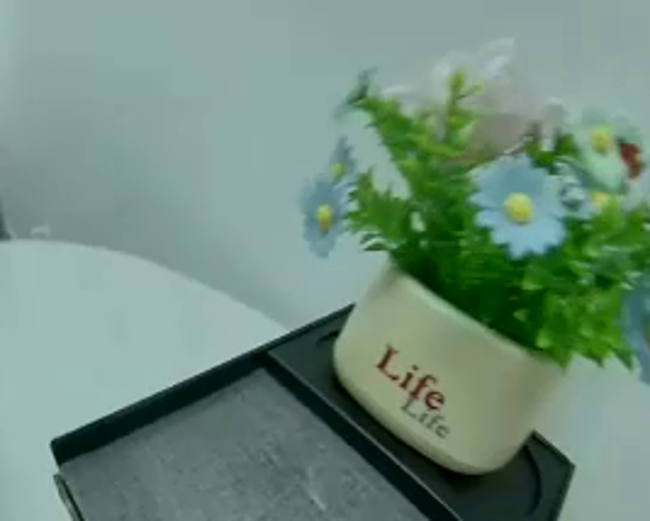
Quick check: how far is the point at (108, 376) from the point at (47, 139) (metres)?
1.057 m

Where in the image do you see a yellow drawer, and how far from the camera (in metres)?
no yellow drawer in view

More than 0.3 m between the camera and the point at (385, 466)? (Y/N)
N

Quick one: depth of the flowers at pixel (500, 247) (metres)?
0.140 m

